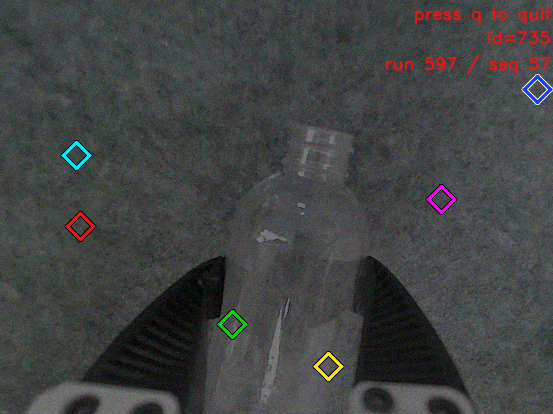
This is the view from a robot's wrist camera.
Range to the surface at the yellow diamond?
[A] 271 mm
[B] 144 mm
B
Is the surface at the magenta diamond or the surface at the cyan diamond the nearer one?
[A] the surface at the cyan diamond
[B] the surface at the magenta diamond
A
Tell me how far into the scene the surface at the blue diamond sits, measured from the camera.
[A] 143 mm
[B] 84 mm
A
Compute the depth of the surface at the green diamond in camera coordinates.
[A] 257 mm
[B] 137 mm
B
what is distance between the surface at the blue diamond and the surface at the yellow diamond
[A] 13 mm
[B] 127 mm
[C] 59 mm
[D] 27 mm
B
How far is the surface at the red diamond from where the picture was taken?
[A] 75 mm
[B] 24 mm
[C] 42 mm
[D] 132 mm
D
